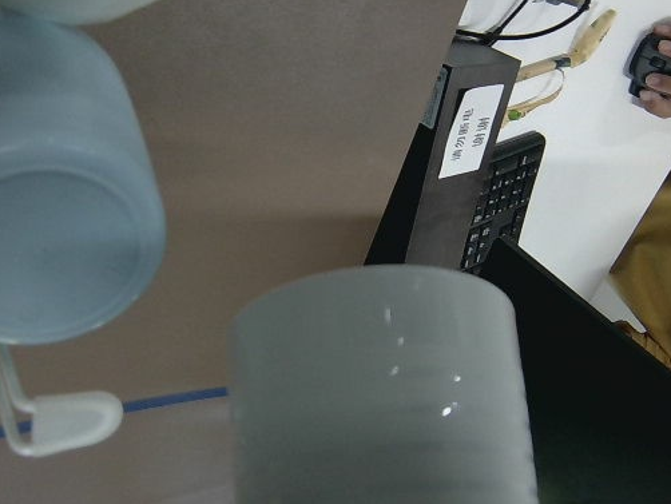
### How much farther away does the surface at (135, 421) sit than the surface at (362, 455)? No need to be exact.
The surface at (135, 421) is farther from the camera than the surface at (362, 455) by 31 centimeters.

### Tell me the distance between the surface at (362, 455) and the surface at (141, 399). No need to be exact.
The vector from the surface at (362, 455) to the surface at (141, 399) has a length of 34 centimeters.

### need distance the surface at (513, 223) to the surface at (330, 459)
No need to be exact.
The 3D distance between the surface at (513, 223) and the surface at (330, 459) comes to 66 centimeters.

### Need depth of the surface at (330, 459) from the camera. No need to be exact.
Along the camera's viewing axis, the surface at (330, 459) is 12 centimeters out.

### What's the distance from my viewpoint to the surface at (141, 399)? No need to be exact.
The surface at (141, 399) lies at roughly 42 centimeters from the camera.

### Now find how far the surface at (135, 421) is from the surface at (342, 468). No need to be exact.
The surface at (135, 421) lies at a distance from the surface at (342, 468) of about 35 centimeters.

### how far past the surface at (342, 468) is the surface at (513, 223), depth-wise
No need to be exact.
From the camera, the surface at (513, 223) is more distant than the surface at (342, 468) by 62 centimeters.

